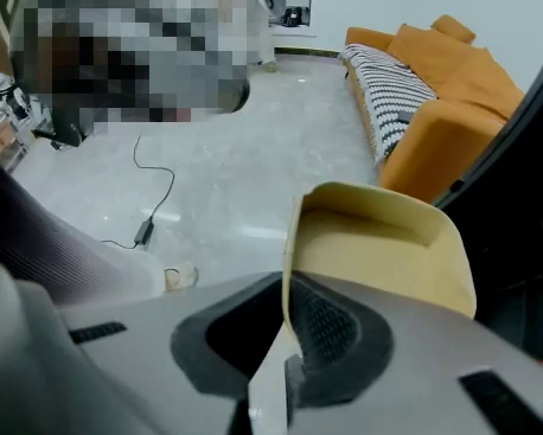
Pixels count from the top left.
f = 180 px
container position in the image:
[381, 253]
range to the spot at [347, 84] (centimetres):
136.3
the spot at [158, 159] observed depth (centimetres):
97.6
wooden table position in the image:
can't see any wooden table
